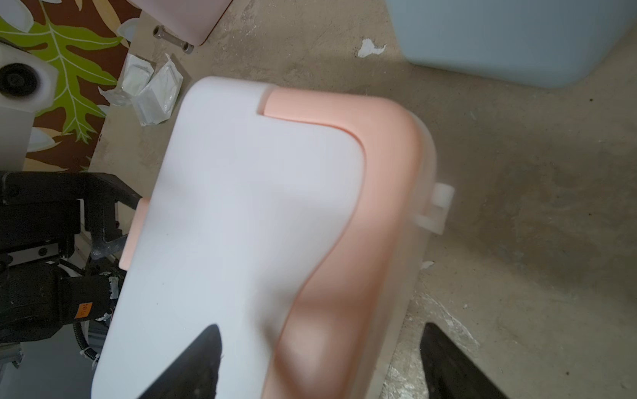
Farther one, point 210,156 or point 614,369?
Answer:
Point 614,369
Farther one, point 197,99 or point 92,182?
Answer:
Point 92,182
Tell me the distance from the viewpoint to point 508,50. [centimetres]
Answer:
Roughly 17.9 centimetres
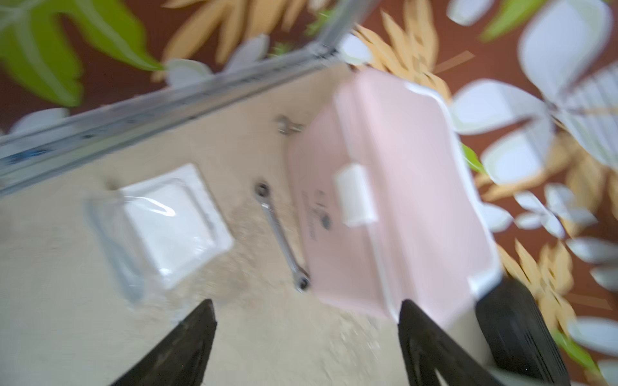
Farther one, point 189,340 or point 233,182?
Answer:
Point 233,182
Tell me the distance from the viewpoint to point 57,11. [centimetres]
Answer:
Roughly 15.0 centimetres
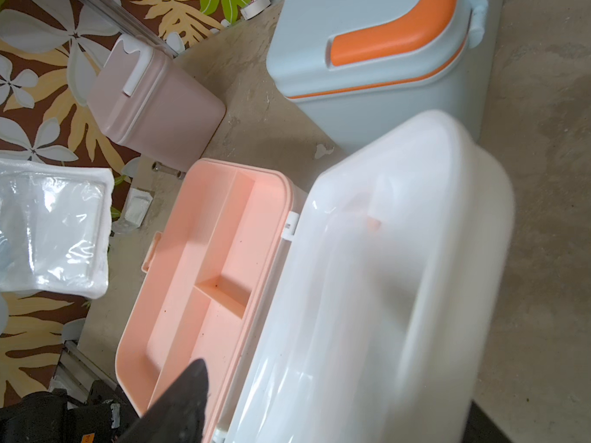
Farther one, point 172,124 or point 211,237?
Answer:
Point 172,124
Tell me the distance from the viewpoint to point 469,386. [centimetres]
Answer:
Roughly 6.3 centimetres
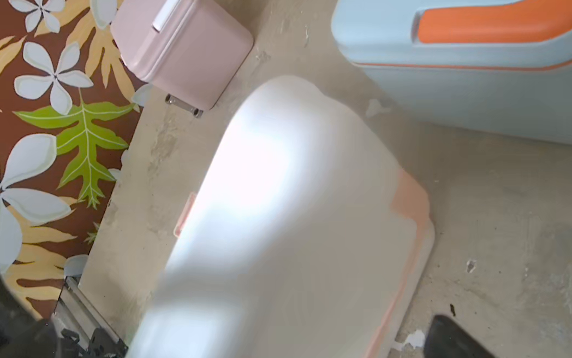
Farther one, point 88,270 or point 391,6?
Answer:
Point 88,270
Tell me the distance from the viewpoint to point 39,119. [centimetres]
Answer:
Roughly 67.9 centimetres
